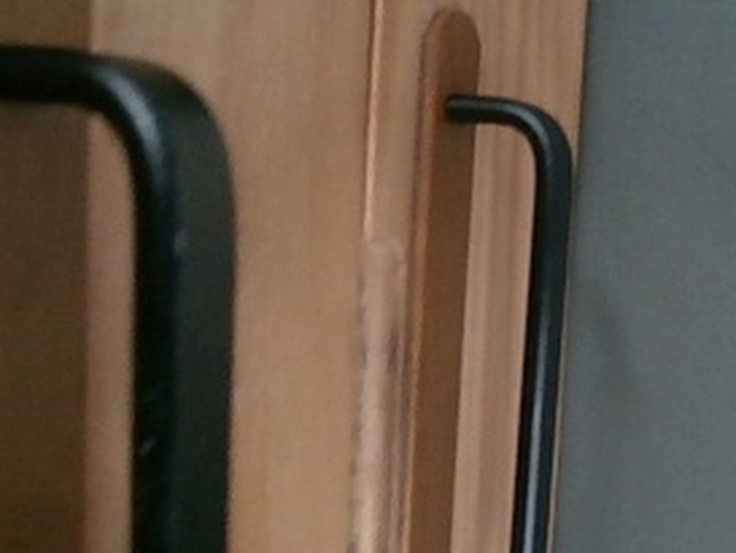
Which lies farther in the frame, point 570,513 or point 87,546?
point 570,513

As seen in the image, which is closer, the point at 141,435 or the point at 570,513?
the point at 141,435

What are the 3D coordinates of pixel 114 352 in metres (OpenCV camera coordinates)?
(-0.037, 0.011, 0.159)

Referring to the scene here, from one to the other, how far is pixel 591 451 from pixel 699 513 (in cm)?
4.7

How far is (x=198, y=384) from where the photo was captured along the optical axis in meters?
0.126

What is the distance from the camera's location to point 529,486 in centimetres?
28.3

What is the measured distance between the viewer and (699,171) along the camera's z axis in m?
0.373

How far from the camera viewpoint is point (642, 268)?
386 millimetres

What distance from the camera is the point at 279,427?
213mm

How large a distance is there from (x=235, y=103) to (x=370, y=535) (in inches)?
4.73

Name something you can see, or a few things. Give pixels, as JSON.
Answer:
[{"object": "thin black wire pull handle", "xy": [179, 451]}]

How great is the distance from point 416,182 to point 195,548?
147 mm

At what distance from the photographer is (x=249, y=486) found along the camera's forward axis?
0.203 m

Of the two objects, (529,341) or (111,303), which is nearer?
(111,303)

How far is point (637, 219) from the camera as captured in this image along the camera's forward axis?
385mm

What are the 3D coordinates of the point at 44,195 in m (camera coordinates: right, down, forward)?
(-0.043, -0.011, 0.145)

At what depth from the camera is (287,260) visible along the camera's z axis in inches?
8.23

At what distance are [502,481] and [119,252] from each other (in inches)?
7.84
